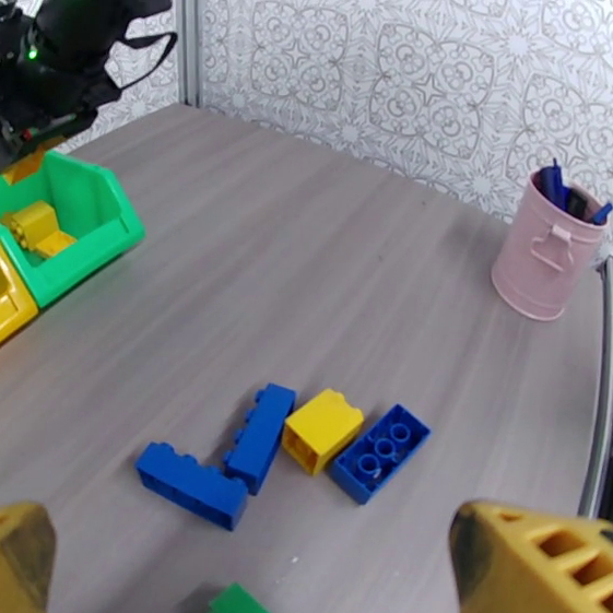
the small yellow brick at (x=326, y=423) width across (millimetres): 49
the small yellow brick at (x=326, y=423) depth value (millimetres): 268
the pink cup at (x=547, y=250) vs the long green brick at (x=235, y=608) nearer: long green brick
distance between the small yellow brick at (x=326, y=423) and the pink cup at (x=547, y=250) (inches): 9.9
